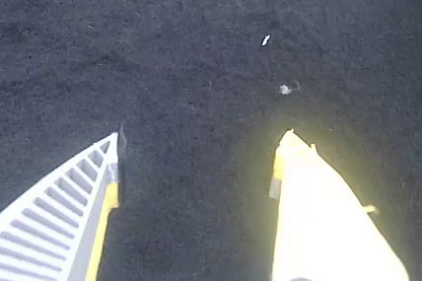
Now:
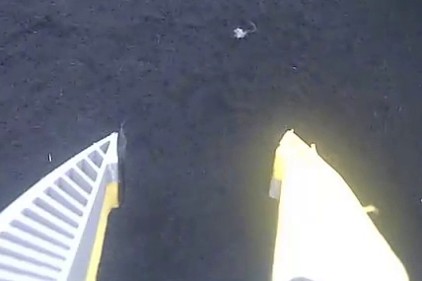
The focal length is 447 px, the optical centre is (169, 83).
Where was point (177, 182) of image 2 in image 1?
[213, 226]
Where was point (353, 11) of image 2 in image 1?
[390, 82]
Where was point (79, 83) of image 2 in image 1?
[134, 117]
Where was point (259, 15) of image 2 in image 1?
[304, 74]
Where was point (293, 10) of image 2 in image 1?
[335, 74]
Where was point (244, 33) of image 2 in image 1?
[288, 90]
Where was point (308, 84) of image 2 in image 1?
[342, 147]
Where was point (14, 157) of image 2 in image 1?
hidden
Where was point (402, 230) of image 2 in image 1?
out of view
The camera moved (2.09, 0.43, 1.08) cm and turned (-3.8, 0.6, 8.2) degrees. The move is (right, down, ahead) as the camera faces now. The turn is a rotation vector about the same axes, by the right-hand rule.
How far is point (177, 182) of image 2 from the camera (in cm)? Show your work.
Same point in image 1: (213, 226)
Lens distortion: small
Without the rotation = (213, 226) rotated by (3.8, -0.6, -8.2) degrees = (225, 187)
Parallax in x = 225 - 177 = 48 px
Pixels from centre = 225 - 169 = 56 px
Depth = (focal length · move right - pixels from centre · move ahead) / parallax = (447 · 2.09 - 56 · 1.08) / 48 = (934.23 - 60.48) / 48 = 873.75 / 48 = 18.2 cm
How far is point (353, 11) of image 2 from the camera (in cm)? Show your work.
Same point in image 1: (390, 82)
Lens distortion: small
Without the rotation = (390, 82) rotated by (3.8, -0.6, -8.2) degrees = (381, 21)
Parallax in x = 381 - 353 = 28 px
Pixels from centre = 381 - 169 = 212 px
Depth = (focal length · move right - pixels from centre · move ahead) / parallax = (447 · 2.09 - 212 · 1.08) / 28 = (934.23 - 228.96) / 28 = 705.27 / 28 = 25.2 cm
